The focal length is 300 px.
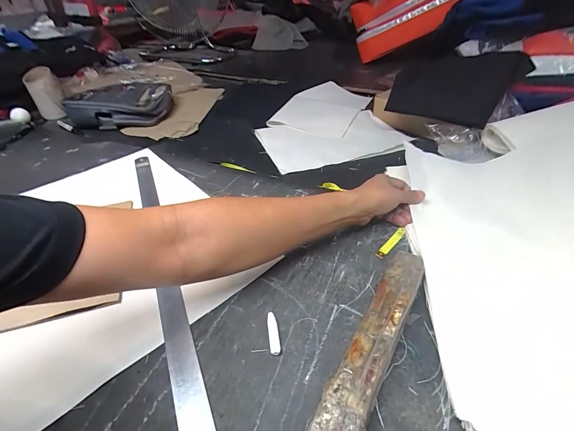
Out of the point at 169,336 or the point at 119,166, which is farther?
the point at 119,166

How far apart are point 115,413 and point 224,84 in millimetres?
1277

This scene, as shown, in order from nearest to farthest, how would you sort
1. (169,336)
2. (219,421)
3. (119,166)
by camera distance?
1. (219,421)
2. (169,336)
3. (119,166)

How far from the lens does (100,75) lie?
1.261 meters

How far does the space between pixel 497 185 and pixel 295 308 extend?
0.449 metres

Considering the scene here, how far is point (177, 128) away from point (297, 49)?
124.5 centimetres

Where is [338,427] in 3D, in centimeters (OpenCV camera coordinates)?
(4.3, 17.8, 25.0)

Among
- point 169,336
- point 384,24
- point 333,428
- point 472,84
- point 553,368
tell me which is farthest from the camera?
point 384,24

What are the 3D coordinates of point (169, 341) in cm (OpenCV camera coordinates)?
(-13.6, 14.5, 34.4)

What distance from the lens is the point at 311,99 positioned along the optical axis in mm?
1020

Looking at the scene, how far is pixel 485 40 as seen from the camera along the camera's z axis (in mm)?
976

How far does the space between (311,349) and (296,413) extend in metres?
0.065

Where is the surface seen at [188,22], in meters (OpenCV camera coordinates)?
(-0.530, -1.031, 1.592)

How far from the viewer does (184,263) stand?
11.77 inches

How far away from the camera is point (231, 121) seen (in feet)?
3.154

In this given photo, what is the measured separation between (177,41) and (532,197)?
1867 millimetres

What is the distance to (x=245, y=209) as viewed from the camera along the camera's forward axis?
13.27 inches

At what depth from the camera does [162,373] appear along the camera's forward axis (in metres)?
0.320

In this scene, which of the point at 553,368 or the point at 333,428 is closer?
the point at 333,428

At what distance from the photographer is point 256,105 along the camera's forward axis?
39.82 inches

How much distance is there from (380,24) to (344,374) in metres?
1.417

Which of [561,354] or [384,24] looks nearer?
[561,354]

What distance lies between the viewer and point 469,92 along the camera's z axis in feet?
2.714
